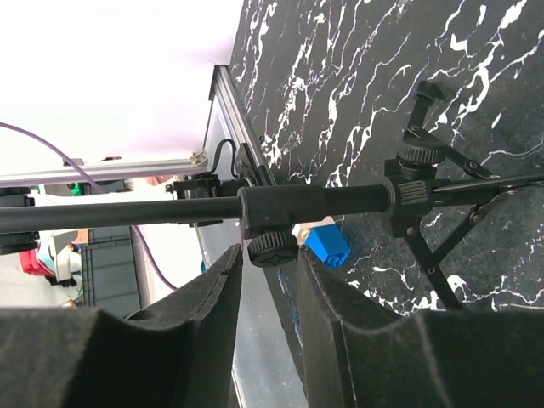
Is the spot at pixel (466, 43) or is the spot at pixel (435, 190) the farther one from the camera? Answer: the spot at pixel (466, 43)
I need to know if the spot at pixel (499, 267) is closer than 6 in to the camera. Write 1 for yes and 0 for no. Answer: 0
depth of the spot at pixel (257, 18) Answer: 20 in
Farther one, the spot at pixel (435, 34) or the spot at pixel (63, 327)? Answer: the spot at pixel (435, 34)
Distance, the spot at pixel (336, 324) to the spot at pixel (63, 327)? Answer: 2 in
